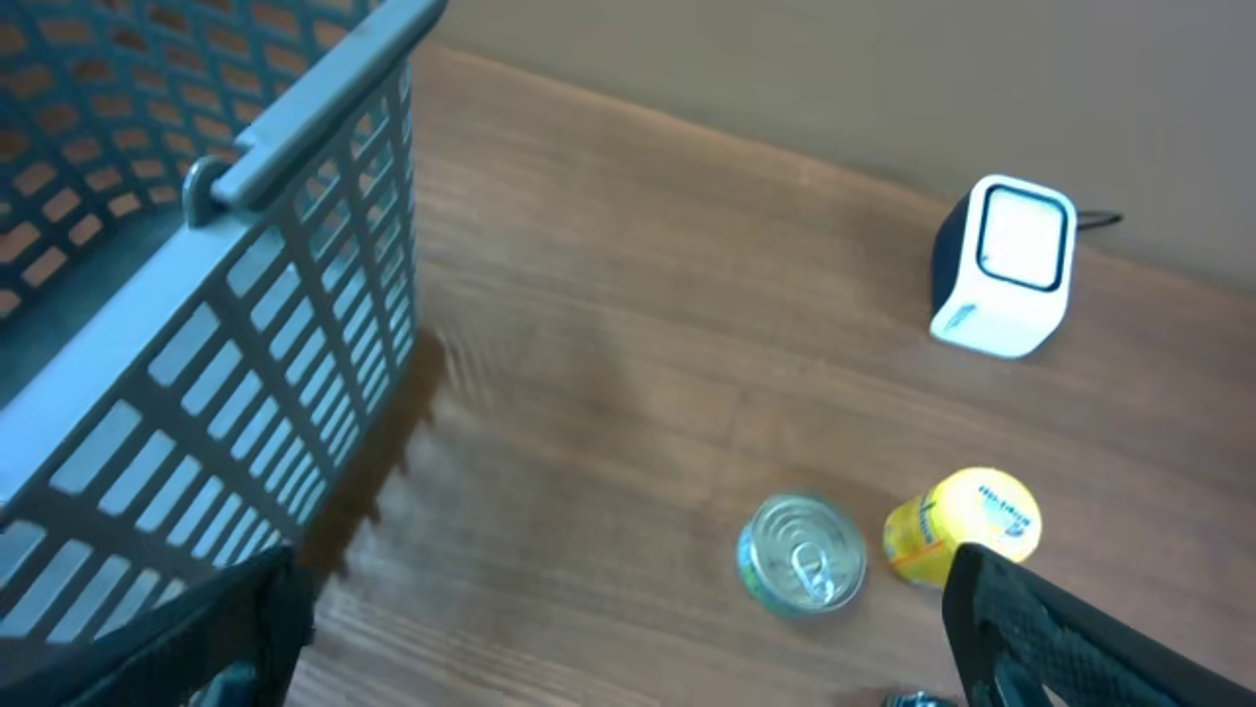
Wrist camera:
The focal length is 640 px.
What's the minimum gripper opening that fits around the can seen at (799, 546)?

0.080 meters

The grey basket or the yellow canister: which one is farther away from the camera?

The yellow canister

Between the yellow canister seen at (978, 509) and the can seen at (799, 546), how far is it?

0.105 meters

